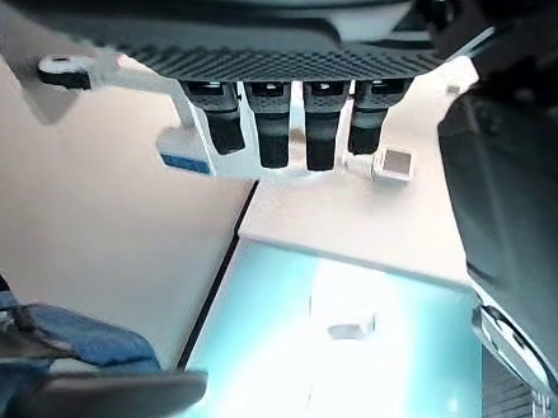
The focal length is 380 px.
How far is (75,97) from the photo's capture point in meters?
0.942

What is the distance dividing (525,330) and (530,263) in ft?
0.068

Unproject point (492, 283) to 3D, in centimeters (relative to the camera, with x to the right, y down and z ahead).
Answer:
(4.4, 1.5, 7.6)

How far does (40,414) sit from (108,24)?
361mm

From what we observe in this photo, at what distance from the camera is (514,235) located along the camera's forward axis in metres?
0.061

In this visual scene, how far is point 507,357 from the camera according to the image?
9.0 centimetres

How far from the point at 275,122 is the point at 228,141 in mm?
29

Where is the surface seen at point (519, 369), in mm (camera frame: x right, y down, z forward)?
(58, 38, 88)

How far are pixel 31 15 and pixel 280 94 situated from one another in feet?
0.295

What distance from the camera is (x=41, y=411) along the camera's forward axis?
0.319m

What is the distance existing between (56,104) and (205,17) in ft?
3.250

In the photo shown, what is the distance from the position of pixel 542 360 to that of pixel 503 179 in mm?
43

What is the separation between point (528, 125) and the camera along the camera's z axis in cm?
5.0

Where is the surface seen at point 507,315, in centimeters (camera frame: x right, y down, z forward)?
(4.7, 2.2, 7.6)

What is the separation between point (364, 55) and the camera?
0.065m

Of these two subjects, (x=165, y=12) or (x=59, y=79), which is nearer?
(x=165, y=12)

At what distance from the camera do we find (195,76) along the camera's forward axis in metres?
0.080

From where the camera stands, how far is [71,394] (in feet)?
1.128

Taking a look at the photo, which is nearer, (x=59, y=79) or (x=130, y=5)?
(x=130, y=5)

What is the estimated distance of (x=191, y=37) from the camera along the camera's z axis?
0.059 metres
